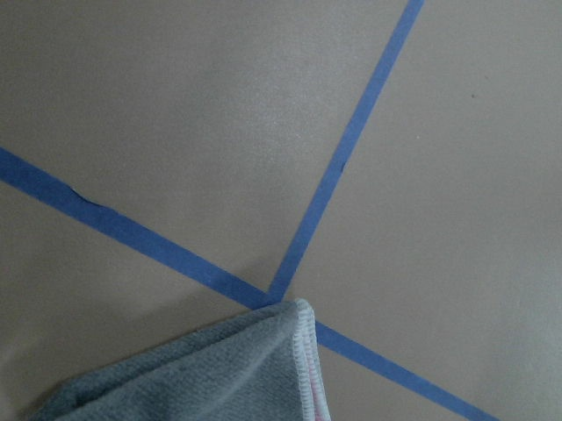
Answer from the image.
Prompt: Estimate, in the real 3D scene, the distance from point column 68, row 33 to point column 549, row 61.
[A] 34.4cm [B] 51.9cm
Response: A

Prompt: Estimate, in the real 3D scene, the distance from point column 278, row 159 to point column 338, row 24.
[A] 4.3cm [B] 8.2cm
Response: B

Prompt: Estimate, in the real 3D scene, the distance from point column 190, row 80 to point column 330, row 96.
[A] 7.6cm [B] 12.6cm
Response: A

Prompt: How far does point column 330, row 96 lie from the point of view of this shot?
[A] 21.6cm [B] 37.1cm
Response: A

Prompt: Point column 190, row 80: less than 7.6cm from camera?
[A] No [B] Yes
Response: A

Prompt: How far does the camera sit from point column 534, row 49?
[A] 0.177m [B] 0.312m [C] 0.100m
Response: B

